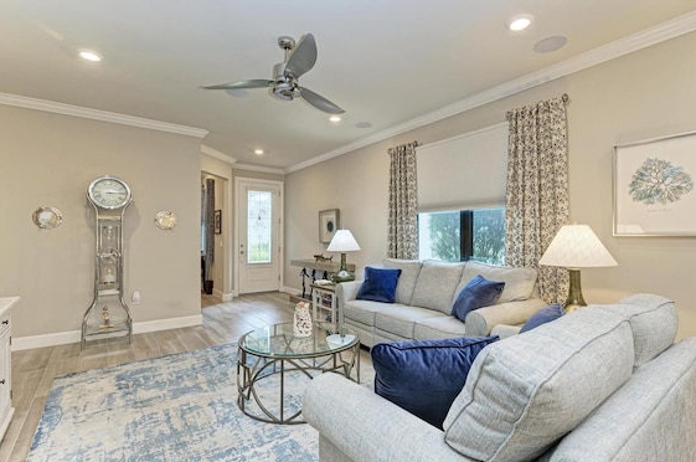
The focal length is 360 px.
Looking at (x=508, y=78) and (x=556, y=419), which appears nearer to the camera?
(x=556, y=419)

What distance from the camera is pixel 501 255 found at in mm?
3746

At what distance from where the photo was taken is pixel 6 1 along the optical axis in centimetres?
242

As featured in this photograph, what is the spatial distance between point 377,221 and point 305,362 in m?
2.46

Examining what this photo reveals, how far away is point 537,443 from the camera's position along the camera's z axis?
86cm

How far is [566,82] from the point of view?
10.2 ft

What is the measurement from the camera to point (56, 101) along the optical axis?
4220 millimetres

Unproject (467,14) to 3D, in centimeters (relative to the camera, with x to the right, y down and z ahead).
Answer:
(81, -147, 242)

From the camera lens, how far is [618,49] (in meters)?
2.75

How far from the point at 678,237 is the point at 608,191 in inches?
22.7

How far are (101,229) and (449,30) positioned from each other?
4483 millimetres

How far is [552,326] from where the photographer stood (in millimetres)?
1046

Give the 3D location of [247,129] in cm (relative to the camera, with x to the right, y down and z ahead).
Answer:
(-140, -142, 513)

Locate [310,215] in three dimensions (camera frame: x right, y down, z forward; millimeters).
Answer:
(-715, -303, 7113)

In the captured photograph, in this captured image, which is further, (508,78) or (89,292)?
(89,292)

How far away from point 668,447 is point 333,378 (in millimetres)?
1063

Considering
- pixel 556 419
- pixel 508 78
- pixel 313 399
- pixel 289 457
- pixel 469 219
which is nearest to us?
pixel 556 419

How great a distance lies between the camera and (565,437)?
2.78 feet

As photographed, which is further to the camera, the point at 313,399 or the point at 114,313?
the point at 114,313

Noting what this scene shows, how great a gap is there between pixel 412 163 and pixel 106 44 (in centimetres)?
329

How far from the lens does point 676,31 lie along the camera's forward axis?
2.47 meters

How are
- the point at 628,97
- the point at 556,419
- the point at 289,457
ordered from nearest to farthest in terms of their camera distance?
the point at 556,419 → the point at 289,457 → the point at 628,97

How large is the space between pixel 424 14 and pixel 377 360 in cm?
230
